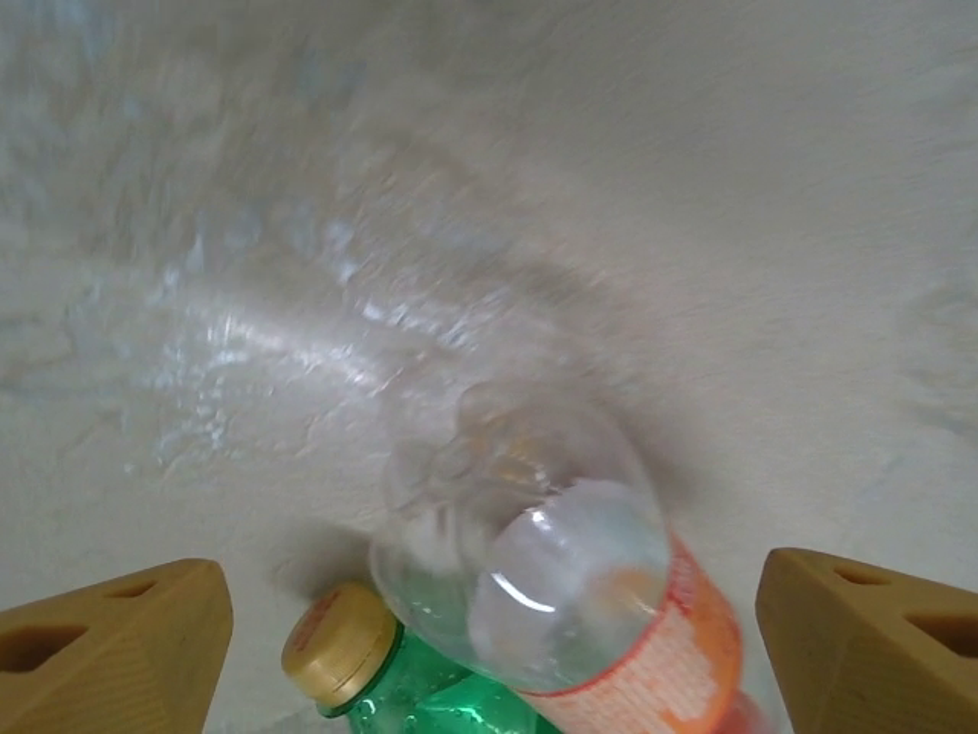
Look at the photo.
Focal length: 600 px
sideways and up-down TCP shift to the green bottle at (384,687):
Left by 28mm / down by 78mm
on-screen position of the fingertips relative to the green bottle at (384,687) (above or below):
Above
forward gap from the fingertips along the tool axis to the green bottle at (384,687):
36mm
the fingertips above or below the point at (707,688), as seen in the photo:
Above
